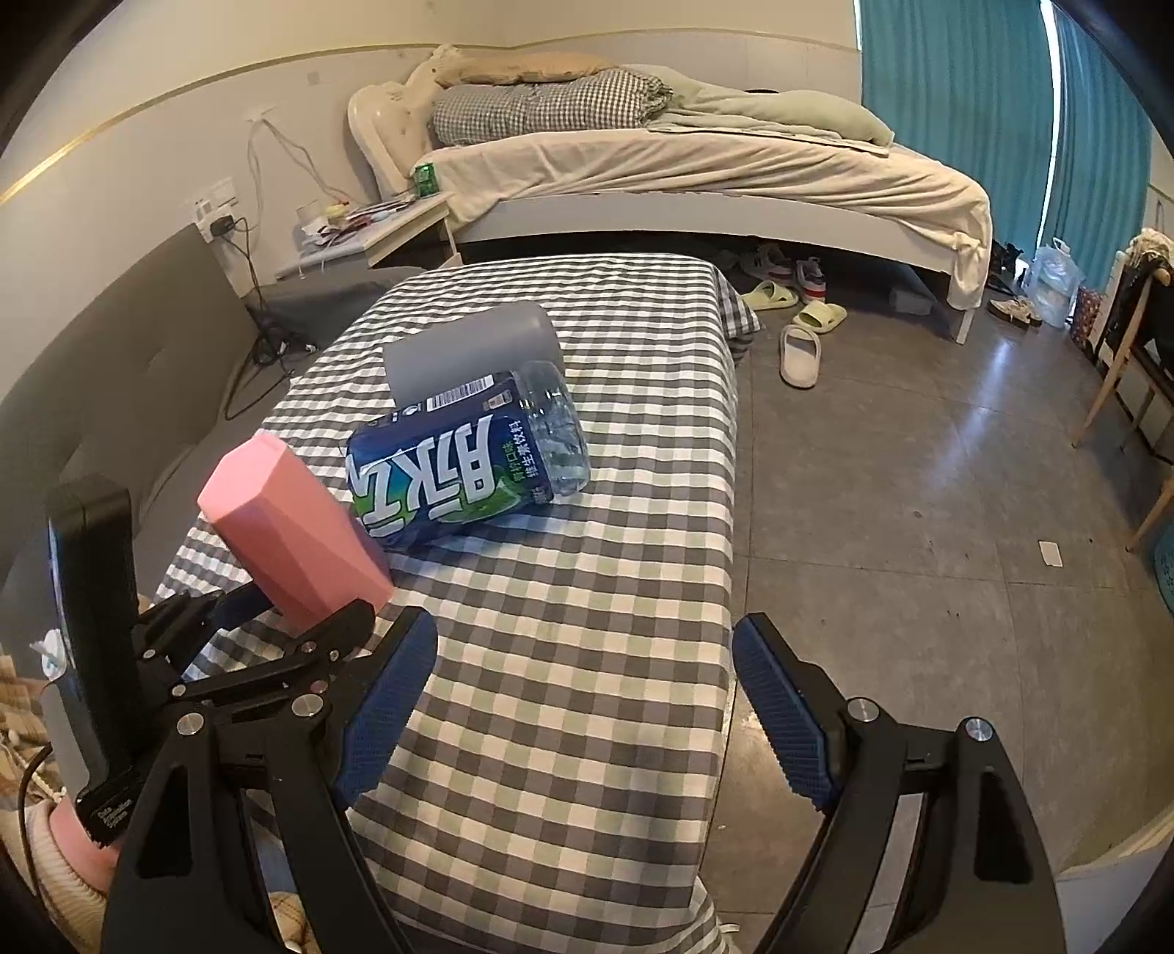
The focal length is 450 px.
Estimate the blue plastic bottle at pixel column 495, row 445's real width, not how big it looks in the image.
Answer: Looks like 64 millimetres.
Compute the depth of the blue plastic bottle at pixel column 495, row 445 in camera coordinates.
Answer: Approximately 193 millimetres.
